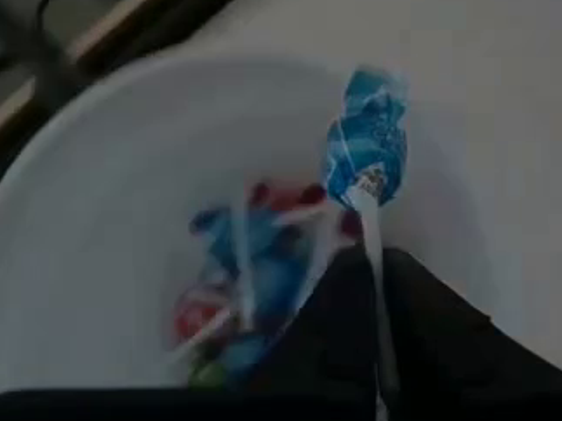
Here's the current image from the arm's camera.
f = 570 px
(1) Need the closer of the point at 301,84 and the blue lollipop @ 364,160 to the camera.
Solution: The blue lollipop @ 364,160
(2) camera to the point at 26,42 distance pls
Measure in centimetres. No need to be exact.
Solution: Around 28 cm
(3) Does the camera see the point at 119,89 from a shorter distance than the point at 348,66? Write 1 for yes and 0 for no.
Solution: 1
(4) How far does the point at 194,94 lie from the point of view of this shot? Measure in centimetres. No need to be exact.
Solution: Around 18 cm
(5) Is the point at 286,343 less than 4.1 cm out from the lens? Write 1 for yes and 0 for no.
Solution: 0
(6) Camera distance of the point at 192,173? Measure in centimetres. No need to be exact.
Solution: Around 22 cm
